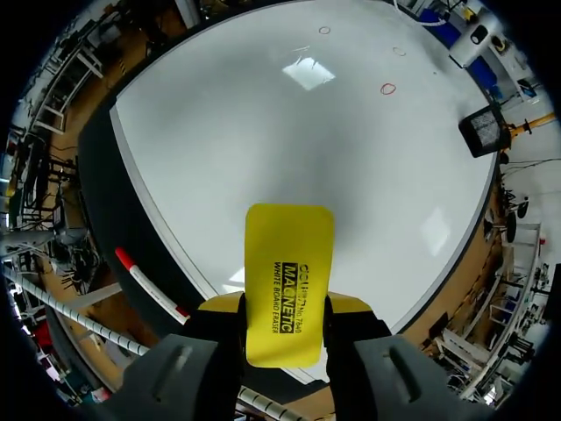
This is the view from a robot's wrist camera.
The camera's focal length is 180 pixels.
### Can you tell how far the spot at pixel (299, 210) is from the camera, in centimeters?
10.1 centimeters

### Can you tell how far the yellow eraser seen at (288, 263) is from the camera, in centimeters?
9.8 centimeters

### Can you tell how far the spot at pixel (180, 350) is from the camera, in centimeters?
4.9 centimeters

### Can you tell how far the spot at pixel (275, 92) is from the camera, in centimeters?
18.6 centimeters

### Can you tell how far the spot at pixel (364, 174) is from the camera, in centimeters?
18.6 centimeters

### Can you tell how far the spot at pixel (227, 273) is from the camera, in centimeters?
17.8 centimeters

